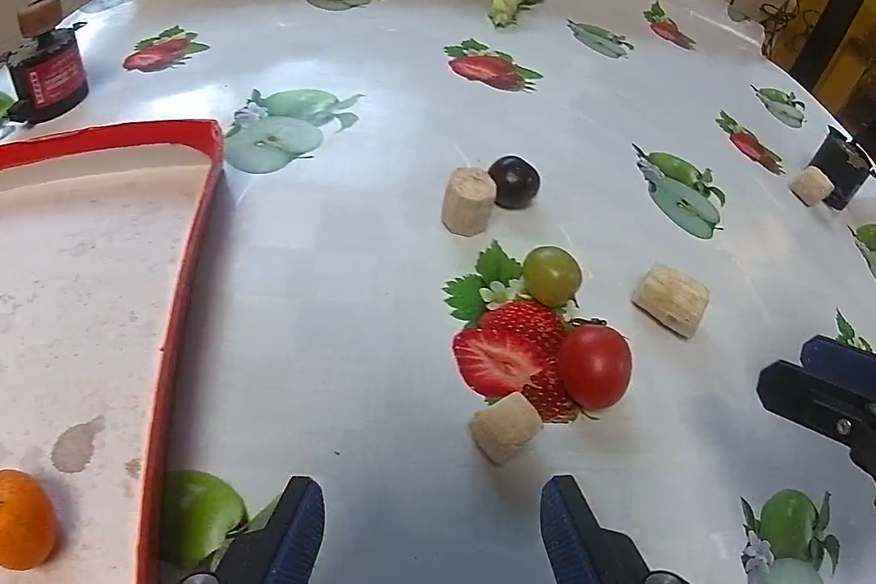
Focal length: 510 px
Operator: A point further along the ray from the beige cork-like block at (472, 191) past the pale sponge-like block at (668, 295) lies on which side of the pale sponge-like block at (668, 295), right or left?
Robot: Right
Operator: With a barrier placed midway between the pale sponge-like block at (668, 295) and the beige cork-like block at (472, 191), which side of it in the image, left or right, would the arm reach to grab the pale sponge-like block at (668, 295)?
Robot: Right
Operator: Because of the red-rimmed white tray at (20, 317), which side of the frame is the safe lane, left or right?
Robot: Right
